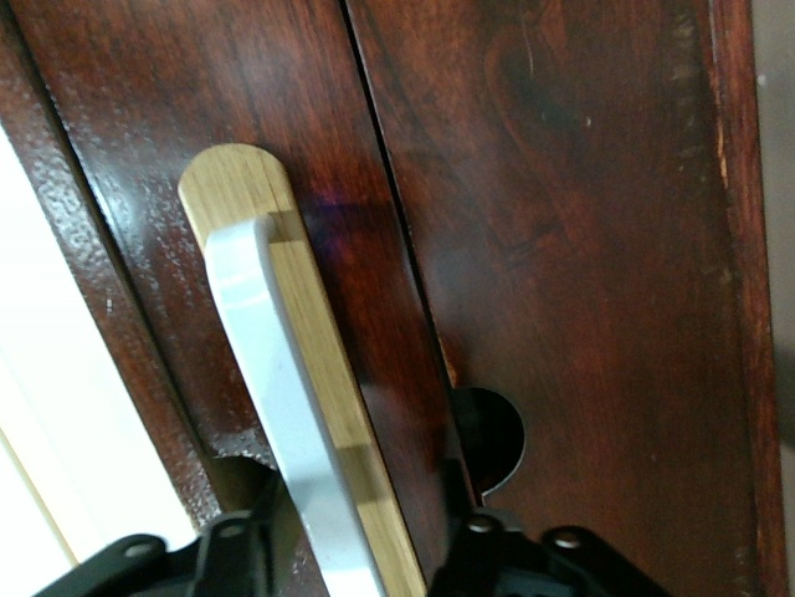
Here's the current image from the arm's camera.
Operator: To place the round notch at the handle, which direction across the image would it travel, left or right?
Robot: left
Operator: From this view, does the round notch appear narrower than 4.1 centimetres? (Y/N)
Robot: Y
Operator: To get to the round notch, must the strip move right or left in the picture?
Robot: right
